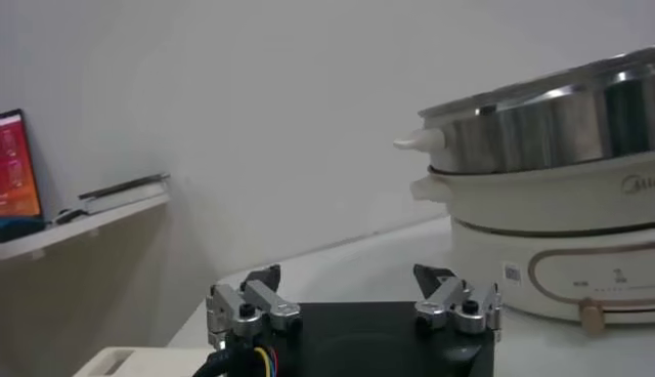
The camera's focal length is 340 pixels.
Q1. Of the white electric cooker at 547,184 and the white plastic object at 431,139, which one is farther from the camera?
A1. My answer is the white plastic object.

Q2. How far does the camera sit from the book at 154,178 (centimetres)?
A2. It's about 64.9 centimeters away.

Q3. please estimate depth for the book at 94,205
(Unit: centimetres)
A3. Depth: 64.9 centimeters.

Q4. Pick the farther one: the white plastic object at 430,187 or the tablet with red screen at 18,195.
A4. Looks like the tablet with red screen.

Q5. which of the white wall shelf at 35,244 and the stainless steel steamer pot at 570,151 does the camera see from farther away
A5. The white wall shelf is the farther one.

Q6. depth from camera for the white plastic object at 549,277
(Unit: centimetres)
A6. Somewhere near 27.9 centimeters.

